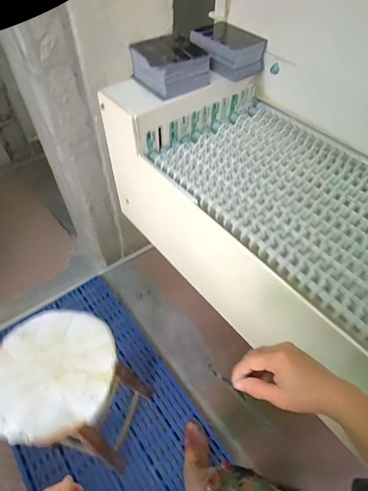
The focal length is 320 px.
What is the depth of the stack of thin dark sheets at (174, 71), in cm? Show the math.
Endpoints: (132, 67), (210, 67)
Real span ≈ 18.9 cm
Apparent span = 210 - 132 = 78 px
Depth = focal length · real span / apparent span = 320 · 18.9 / 78 = 77.5 cm
